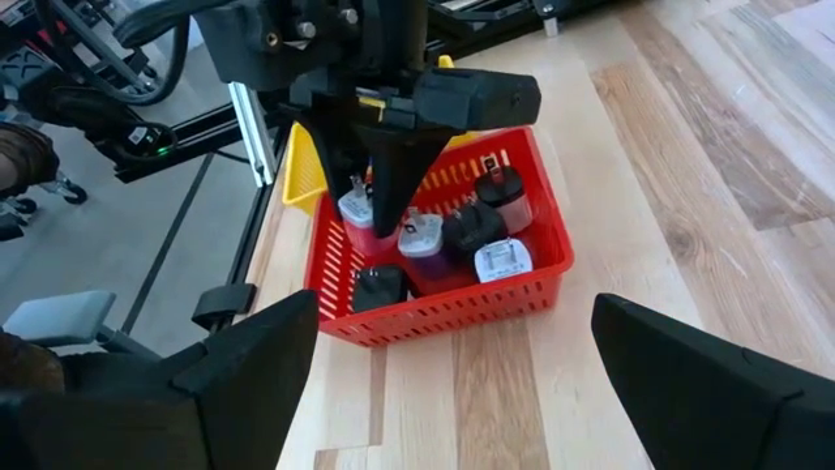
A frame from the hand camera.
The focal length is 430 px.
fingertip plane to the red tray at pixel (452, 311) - 10.8cm
